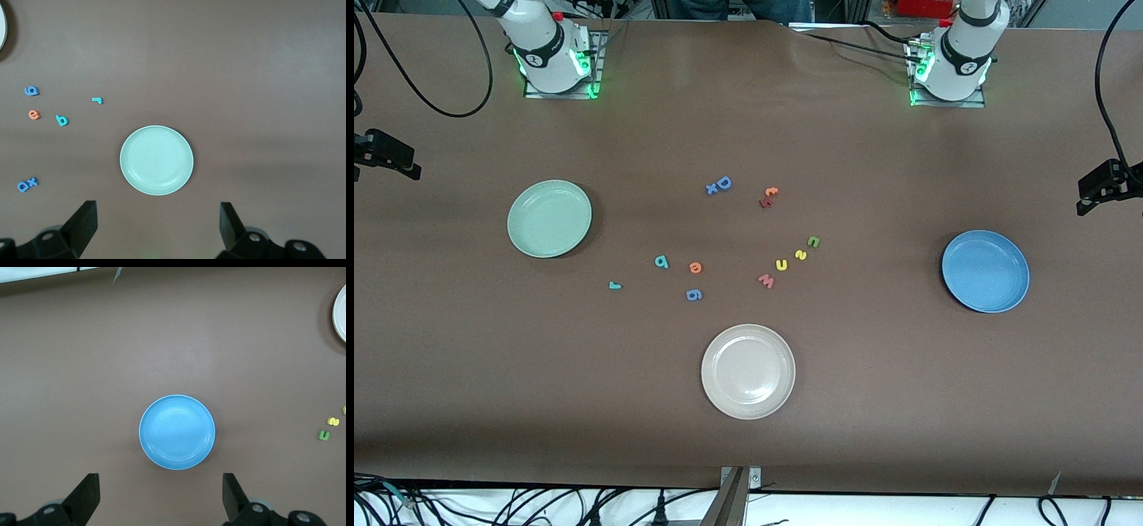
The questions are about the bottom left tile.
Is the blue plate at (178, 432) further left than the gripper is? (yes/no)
no
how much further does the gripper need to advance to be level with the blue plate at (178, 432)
0.391 m
